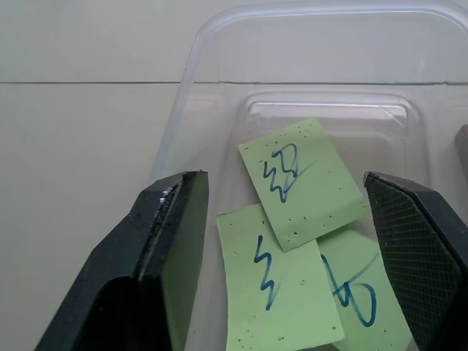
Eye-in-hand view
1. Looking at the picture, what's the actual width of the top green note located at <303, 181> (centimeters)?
approximately 4.9 centimeters
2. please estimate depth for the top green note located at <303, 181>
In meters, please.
approximately 0.174 meters
